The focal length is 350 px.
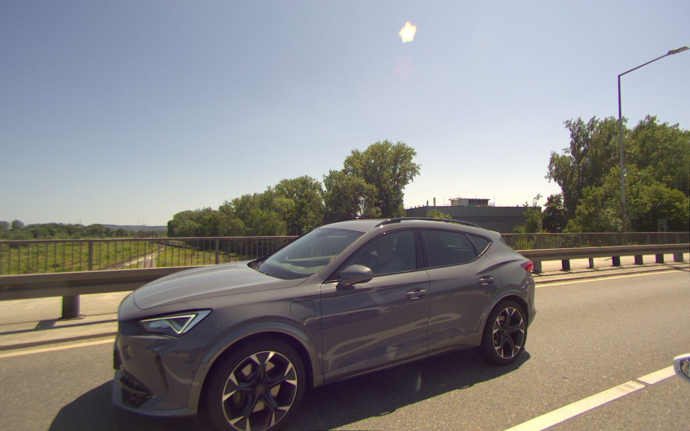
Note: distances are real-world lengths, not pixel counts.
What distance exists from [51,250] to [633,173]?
3000 inches

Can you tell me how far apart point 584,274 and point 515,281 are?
7586 mm

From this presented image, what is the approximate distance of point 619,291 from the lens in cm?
775

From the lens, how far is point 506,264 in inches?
153

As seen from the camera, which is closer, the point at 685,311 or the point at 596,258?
the point at 685,311

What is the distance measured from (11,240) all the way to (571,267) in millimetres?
13916

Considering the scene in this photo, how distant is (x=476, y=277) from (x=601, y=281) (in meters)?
7.53

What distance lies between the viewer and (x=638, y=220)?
57.6 m

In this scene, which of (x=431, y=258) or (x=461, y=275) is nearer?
(x=461, y=275)

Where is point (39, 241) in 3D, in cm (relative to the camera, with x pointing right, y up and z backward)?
(-597, -44, -686)

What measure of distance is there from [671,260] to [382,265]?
1521 cm

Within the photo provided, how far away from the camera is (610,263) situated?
38.7 feet

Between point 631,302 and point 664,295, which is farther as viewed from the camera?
point 664,295

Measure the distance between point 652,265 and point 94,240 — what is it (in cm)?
1587

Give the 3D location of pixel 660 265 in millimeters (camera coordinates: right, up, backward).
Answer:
(10212, -1505, -11547)

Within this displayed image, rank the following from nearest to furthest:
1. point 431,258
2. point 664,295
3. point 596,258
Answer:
point 431,258 < point 664,295 < point 596,258

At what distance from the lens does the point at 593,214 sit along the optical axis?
176ft

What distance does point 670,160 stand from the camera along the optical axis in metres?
70.0

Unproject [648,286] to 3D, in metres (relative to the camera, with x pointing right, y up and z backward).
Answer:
(6.88, -1.51, -8.10)

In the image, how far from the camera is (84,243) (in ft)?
23.5

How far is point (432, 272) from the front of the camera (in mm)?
3352

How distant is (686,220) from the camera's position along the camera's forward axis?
54.9 m

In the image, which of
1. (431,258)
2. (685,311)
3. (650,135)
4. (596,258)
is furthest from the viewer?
(650,135)
